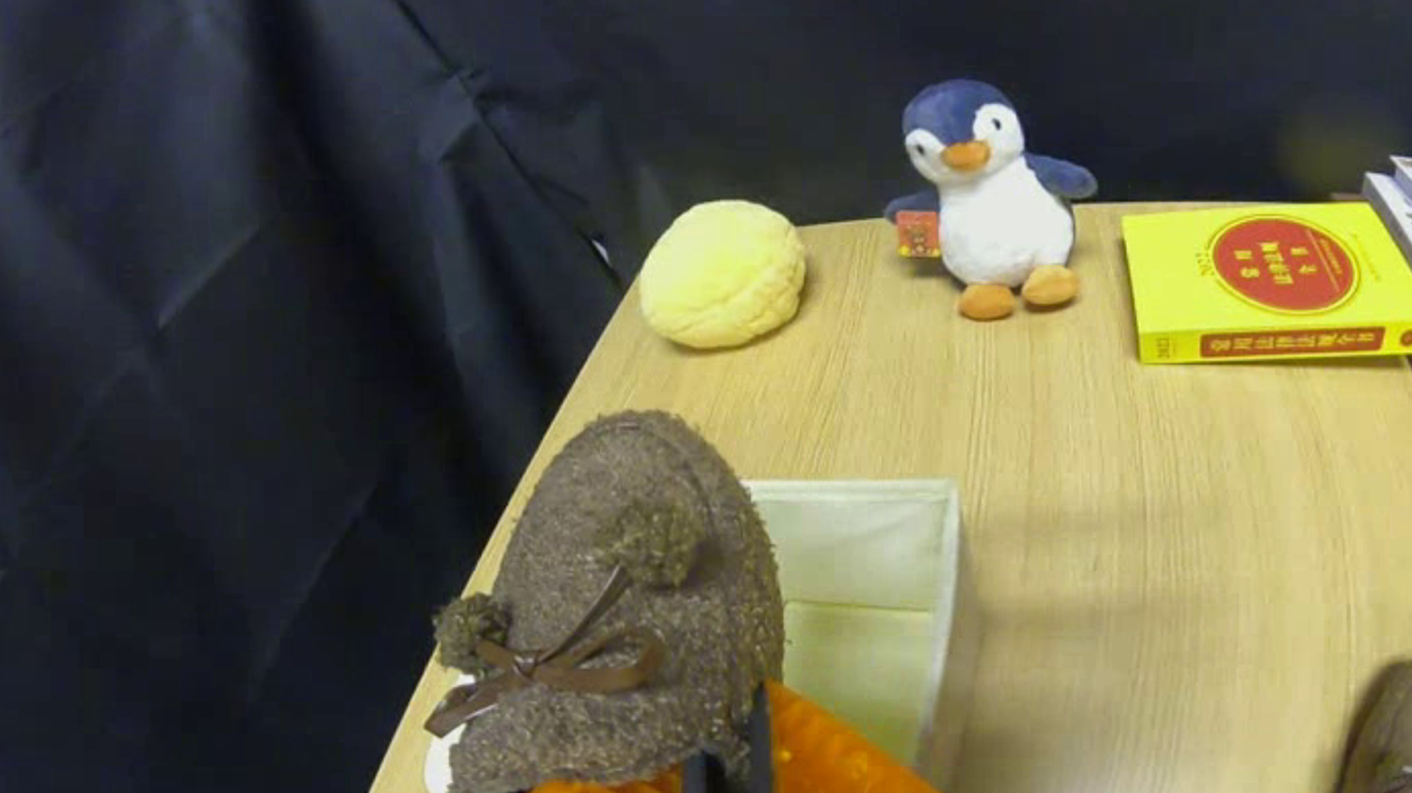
1. Can you confirm whether the yellow ball-shaped plush is wider than 400 mm? Answer in JSON.
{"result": false}
2. To bring the thick yellow book to the yellow ball-shaped plush, is the motion to the right or to the left in the image? Answer in JSON.
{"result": "left"}
3. Can you tell whether the thick yellow book is farther from the camera or closer to it than the yellow ball-shaped plush? Answer in JSON.
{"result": "closer"}
